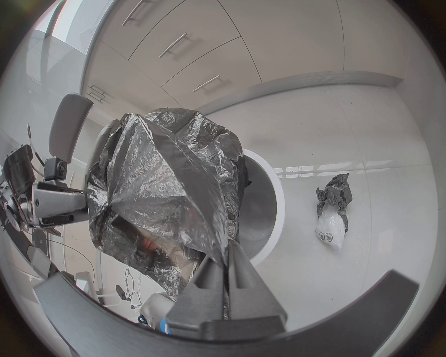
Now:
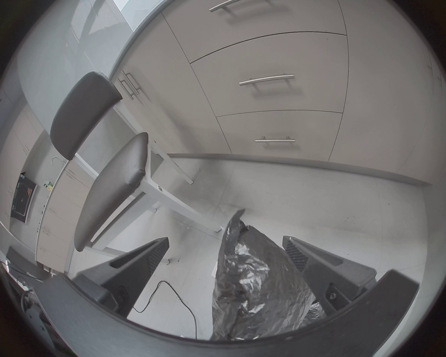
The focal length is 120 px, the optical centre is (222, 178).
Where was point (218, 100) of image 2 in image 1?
[156, 75]
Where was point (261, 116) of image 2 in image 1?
[188, 70]
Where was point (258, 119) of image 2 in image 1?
[187, 74]
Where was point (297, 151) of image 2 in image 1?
[230, 85]
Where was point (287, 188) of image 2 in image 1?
[238, 121]
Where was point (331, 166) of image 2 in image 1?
[275, 89]
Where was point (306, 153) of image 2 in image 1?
[239, 83]
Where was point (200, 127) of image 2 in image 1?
[155, 100]
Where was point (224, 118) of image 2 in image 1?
[167, 85]
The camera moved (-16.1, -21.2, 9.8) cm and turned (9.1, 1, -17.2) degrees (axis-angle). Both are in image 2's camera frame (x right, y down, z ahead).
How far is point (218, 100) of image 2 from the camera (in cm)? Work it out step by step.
Same point in image 1: (156, 75)
Lens distortion: too large to triangulate
Estimated depth ≈ 39.5 cm
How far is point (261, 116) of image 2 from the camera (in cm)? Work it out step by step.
Same point in image 1: (188, 70)
Lens distortion: too large to triangulate
Estimated depth ≈ 38.3 cm
